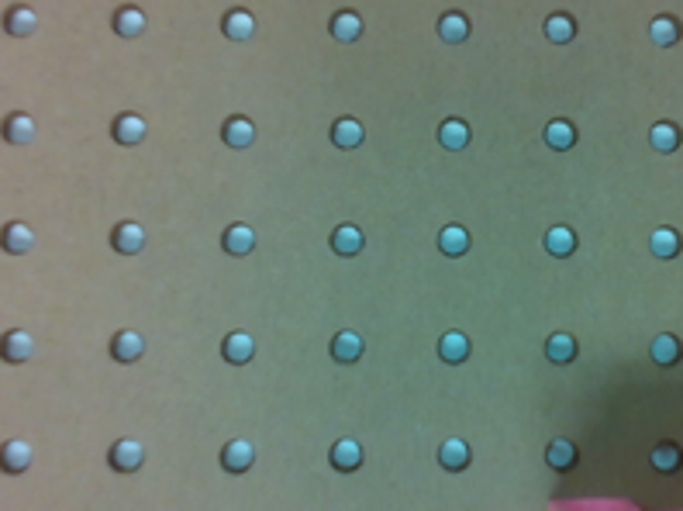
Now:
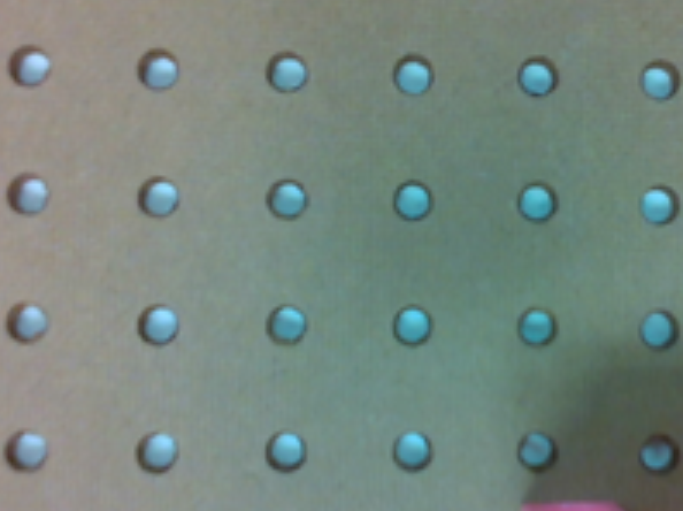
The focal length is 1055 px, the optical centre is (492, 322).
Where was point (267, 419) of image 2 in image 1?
[330, 427]
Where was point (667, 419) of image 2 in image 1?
[674, 427]
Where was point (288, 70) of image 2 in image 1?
[347, 129]
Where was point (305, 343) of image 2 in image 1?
[362, 362]
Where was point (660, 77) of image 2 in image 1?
[665, 133]
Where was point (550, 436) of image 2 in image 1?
[572, 441]
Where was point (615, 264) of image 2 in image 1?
[628, 293]
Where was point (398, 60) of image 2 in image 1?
[441, 121]
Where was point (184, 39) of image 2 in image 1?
[260, 105]
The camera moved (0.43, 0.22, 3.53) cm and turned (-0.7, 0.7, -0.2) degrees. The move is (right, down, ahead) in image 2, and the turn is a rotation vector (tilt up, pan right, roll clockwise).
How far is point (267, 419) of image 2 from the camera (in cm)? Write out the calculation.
In image 1: (330, 427)
Lens distortion: small
Corrected for the turn = (330, 427) rotated by (0.7, -0.7, 0.2) degrees = (317, 414)
Shift in x = 317 - 267 = 50 px
Pixels from centre = 317 - 492 = -175 px
Depth = (focal length * move right - pixels from centre * move ahead) / shift = (1055 * 0.43 - (-175) * 3.53) / 50 = (453.65 - (-617.75)) / 50 = 1071.4 / 50 = 21.4 cm
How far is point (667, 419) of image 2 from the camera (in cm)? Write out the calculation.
In image 1: (674, 427)
Lens distortion: small
Corrected for the turn = (674, 427) rotated by (0.7, -0.7, 0.2) degrees = (660, 414)
Shift in x = 660 - 667 = -7 px, too small to triangulate
Depth by eye ~ 21.6 cm
